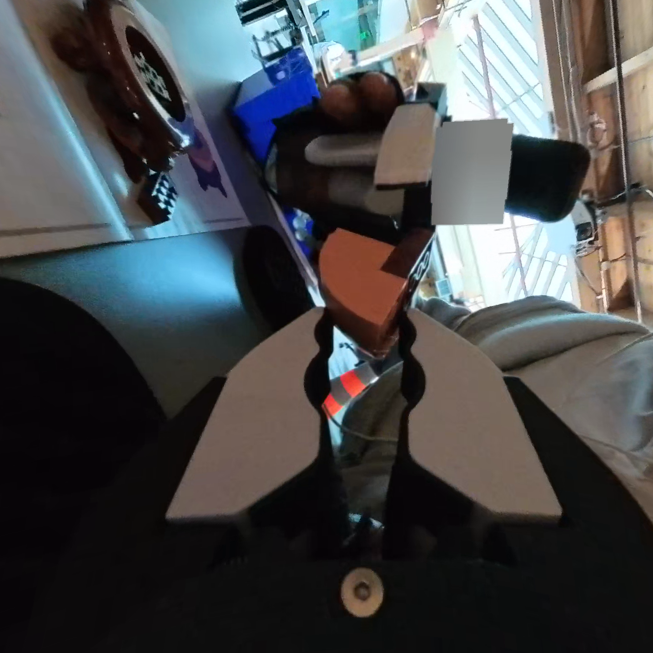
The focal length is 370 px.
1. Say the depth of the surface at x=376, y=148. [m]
0.153 m or so.
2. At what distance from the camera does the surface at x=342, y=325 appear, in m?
The depth is 0.121 m.
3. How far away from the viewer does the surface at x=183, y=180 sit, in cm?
Its depth is about 28.2 cm.
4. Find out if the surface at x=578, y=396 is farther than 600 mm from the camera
No.
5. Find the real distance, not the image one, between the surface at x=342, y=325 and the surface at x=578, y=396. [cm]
Somewhere around 24.2 cm.
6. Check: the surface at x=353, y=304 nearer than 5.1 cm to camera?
No.
